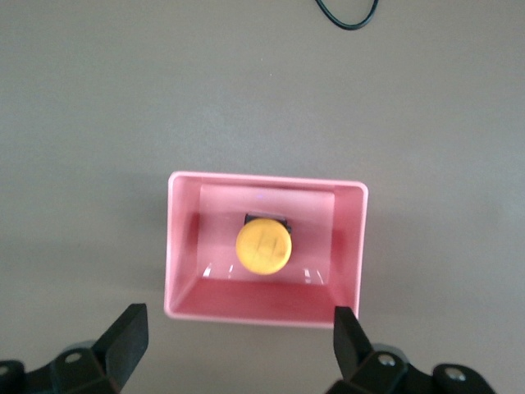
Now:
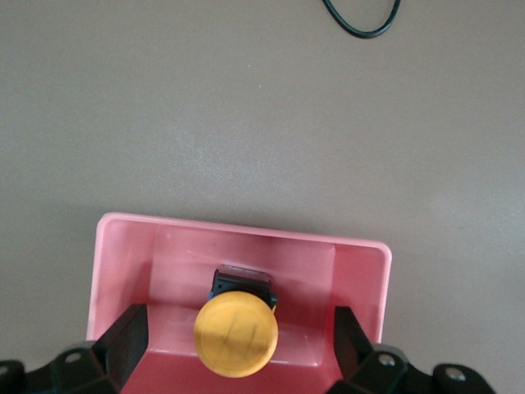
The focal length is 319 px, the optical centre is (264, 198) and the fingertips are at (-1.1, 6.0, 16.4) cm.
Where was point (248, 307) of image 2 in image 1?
[270, 227]
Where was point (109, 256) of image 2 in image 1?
[176, 202]
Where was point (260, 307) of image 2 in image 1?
[279, 227]
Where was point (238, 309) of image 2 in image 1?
[264, 229]
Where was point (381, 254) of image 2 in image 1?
[360, 190]
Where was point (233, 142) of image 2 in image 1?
[253, 120]
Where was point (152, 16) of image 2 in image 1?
[186, 26]
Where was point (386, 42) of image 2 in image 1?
[369, 31]
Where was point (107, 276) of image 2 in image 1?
[176, 214]
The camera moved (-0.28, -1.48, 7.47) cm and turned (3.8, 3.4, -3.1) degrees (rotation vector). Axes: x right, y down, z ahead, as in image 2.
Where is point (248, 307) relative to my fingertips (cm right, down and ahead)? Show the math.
Match in image 1: (270, 227)
Lens distortion: small
Without the rotation = (270, 227) rotated by (-3.8, -3.4, 3.1) degrees = (249, 248)
Parallax in y = 248 - 307 = -59 px
Pixels from centre = 248 - 198 = 50 px
Depth = (focal length * move down - pixels from centre * move ahead) / parallax = (319 * (-1.48) - 50 * 7.47) / (-59) = (-472.12 - 373.5) / (-59) = -845.62 / (-59) = 14.3 cm
Right of the camera = (x - centre x) * depth / focal length = (248 - 264) * 14.3 / 319 = -0.7 cm
Down from the camera = (y - centre y) * depth / focal length = (307 - 198) * 14.3 / 319 = 4.9 cm
Offset = (right, down, depth) - fingertips = (-0.7, 4.9, 14.3) - (-1.1, 6.0, 16.4) = (0.4, -1.1, -2.1) cm
Between the fingers? maybe
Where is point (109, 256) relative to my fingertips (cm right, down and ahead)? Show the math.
Match in image 1: (176, 202)
Lens distortion: small
Without the rotation = (176, 202) rotated by (-3.8, -3.4, 3.1) degrees = (154, 218)
Parallax in x = 154 - 109 = 45 px
Pixels from centre = 154 - 264 = -110 px
Depth = (focal length * move right - pixels from centre * move ahead) / parallax = (319 * (-0.28) - (-110) * 7.47) / 45 = (-89.32 - (-821.7)) / 45 = 732.38 / 45 = 16.3 cm
Right of the camera = (x - centre x) * depth / focal length = (109 - 264) * 16.3 / 319 = -7.9 cm
Down from the camera = (y - centre y) * depth / focal length = (256 - 198) * 16.3 / 319 = 3.0 cm
Offset = (right, down, depth) - fingertips = (-7.9, 3.0, 16.3) - (-1.1, 6.0, 16.4) = (-6.8, -3.0, -0.1) cm
Between the fingers? no
